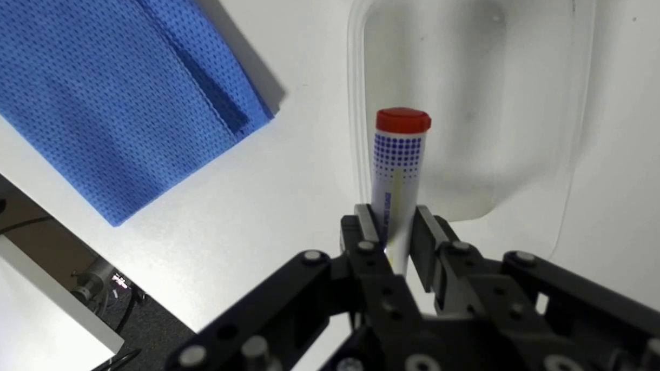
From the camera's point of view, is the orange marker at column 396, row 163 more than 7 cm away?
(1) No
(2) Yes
2
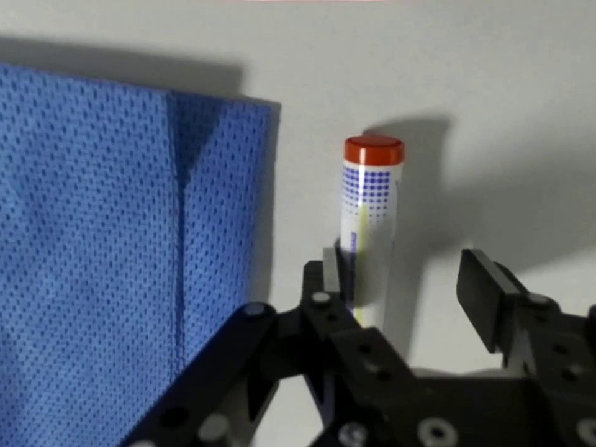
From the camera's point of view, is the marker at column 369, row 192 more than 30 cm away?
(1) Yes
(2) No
2
